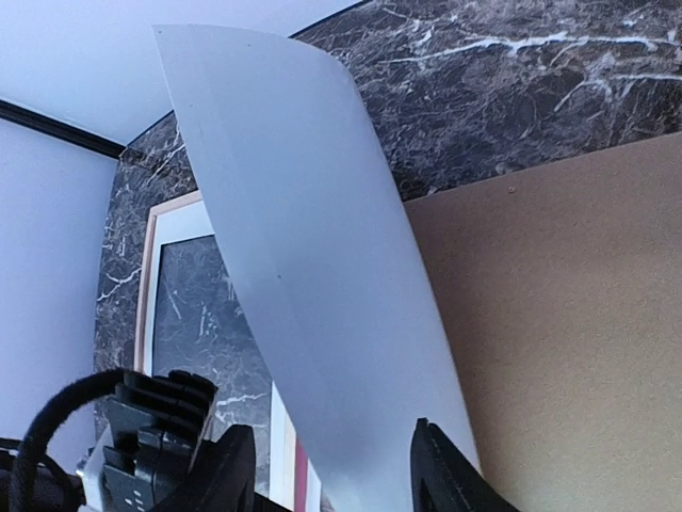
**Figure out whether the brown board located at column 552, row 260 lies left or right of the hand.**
Right

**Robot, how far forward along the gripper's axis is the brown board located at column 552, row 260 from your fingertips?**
142 mm

